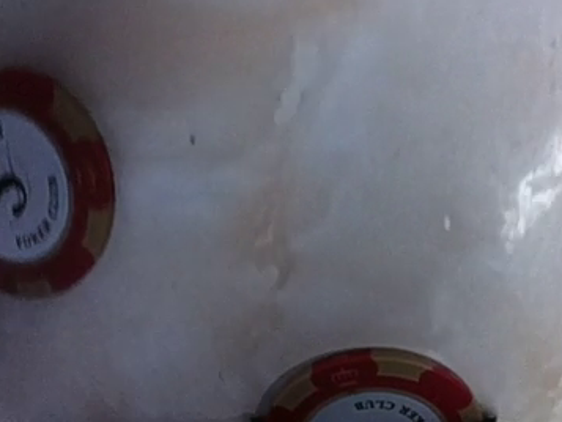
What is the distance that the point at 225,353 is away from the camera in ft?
0.308

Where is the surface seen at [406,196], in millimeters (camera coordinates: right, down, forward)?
(19, -2, 81)

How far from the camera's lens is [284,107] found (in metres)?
0.079

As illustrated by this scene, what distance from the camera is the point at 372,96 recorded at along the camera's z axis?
0.077 metres

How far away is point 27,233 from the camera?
8.8 cm

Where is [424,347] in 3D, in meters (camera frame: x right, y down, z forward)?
(0.023, 0.023, 0.089)

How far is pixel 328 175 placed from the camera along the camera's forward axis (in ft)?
0.268

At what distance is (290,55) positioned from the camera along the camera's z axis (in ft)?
0.252

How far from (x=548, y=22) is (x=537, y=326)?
0.164 feet

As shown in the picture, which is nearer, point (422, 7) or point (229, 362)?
point (422, 7)

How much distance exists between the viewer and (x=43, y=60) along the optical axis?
0.268 feet

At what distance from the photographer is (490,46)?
0.239ft

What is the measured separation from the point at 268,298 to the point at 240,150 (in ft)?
0.080

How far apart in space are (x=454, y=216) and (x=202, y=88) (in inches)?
1.66

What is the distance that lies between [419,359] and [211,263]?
3.8cm

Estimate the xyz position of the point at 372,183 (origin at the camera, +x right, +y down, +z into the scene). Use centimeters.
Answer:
(1.3, -0.4, 8.1)

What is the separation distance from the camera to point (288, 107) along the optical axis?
3.12 inches

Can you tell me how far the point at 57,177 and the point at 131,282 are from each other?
0.021 meters

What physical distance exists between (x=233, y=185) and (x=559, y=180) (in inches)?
1.97
